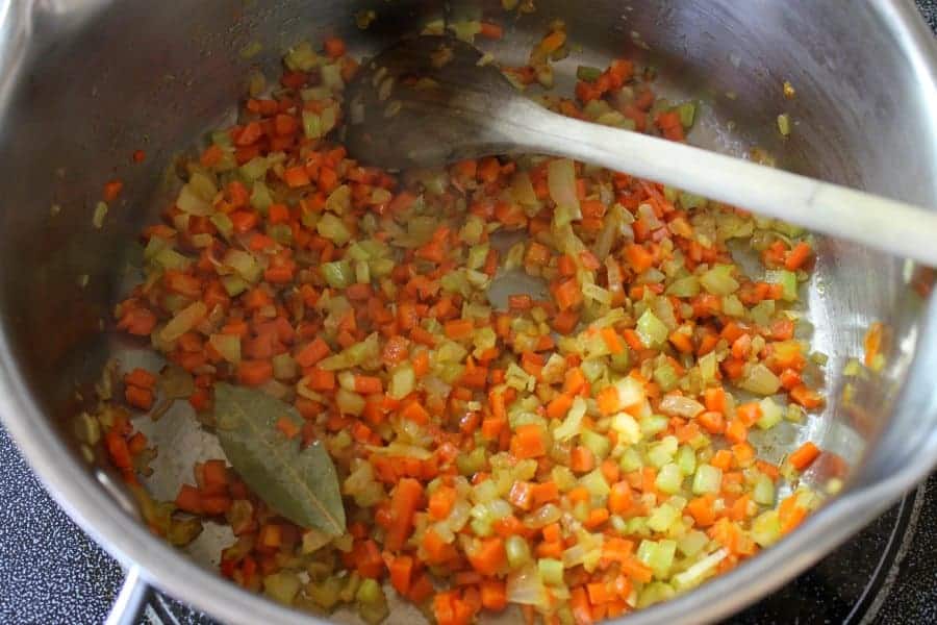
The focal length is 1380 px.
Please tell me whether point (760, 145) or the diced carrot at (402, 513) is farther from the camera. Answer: From the camera's viewpoint, the farther of point (760, 145) and the diced carrot at (402, 513) is point (760, 145).
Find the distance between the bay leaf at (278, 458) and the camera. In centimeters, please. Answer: The camera sees the bay leaf at (278, 458) at a depth of 43.7 cm.
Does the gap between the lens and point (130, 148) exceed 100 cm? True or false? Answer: False
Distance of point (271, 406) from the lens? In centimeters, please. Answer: In camera coordinates, point (271, 406) has a depth of 45.0 cm.
